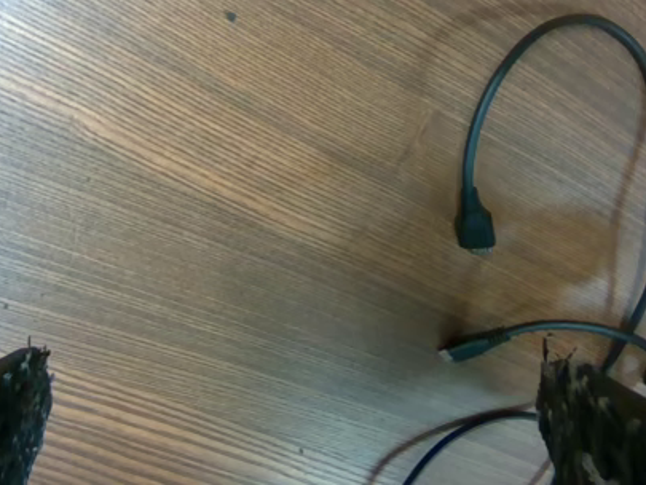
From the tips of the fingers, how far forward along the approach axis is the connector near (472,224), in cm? Approximately 20.2 cm
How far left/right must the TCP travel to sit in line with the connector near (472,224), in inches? Right: 4.0 in
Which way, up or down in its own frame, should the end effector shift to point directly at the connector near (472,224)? Down
